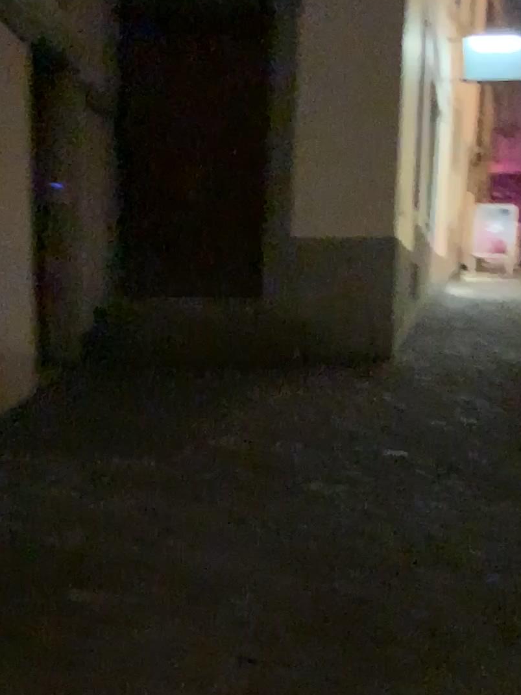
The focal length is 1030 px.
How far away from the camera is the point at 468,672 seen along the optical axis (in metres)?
2.63

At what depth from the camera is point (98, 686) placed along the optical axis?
8.31 ft

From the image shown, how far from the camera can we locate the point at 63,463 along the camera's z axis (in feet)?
14.6

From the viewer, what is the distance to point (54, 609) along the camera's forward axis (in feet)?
9.79

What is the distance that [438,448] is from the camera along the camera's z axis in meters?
4.79

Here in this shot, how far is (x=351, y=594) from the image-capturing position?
123 inches

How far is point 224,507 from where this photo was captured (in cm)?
393

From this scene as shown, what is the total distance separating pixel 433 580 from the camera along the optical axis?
3.24 meters
